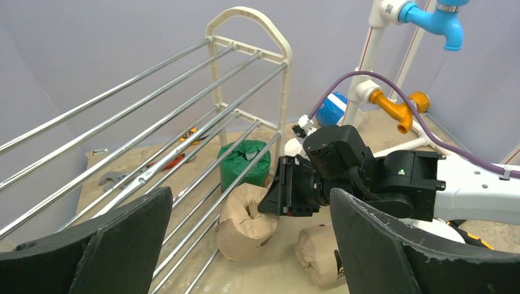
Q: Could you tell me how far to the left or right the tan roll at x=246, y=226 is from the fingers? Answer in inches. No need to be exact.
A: Looks like 1 in left.
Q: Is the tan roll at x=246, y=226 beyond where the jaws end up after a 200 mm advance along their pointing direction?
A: No.
